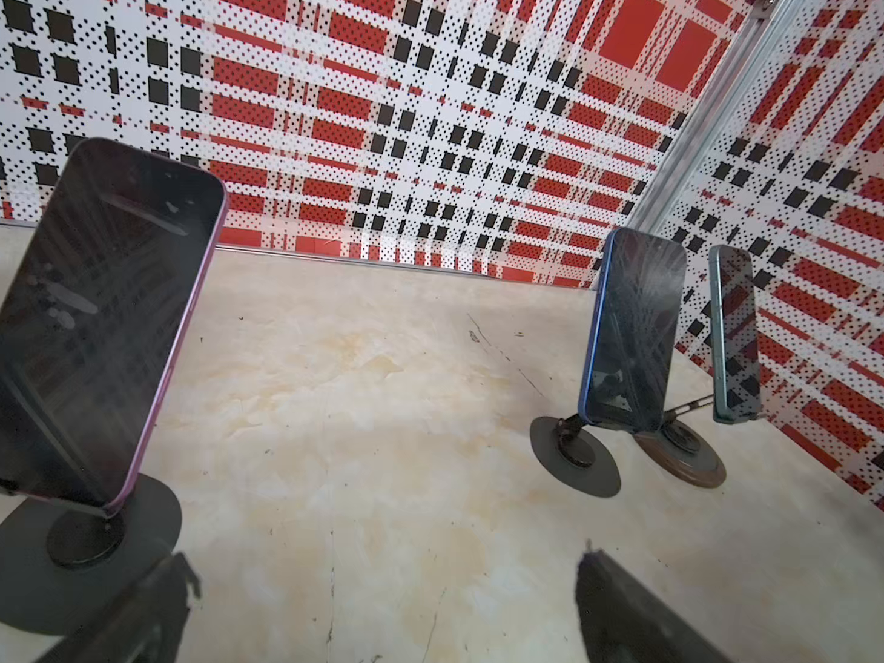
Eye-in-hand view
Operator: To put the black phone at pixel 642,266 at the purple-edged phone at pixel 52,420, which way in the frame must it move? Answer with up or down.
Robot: down
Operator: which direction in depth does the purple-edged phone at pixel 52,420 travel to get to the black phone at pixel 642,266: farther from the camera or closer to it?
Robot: farther
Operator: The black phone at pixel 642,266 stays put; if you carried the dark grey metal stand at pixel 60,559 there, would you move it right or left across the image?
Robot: right
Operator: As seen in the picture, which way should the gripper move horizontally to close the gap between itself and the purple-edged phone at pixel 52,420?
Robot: left
